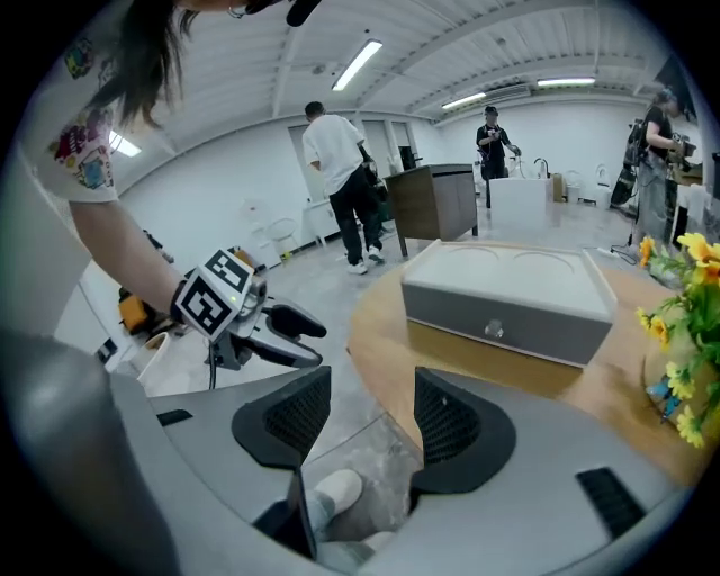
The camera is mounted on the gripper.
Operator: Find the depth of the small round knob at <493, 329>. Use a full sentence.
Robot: The distance from the camera to the small round knob at <493, 329> is 0.156 meters.
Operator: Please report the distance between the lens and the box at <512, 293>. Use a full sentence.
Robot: As far as I can tell, the box at <512, 293> is 0.141 meters from the camera.
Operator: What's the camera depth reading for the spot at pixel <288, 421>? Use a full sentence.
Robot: The spot at pixel <288, 421> sits 0.066 meters from the camera.
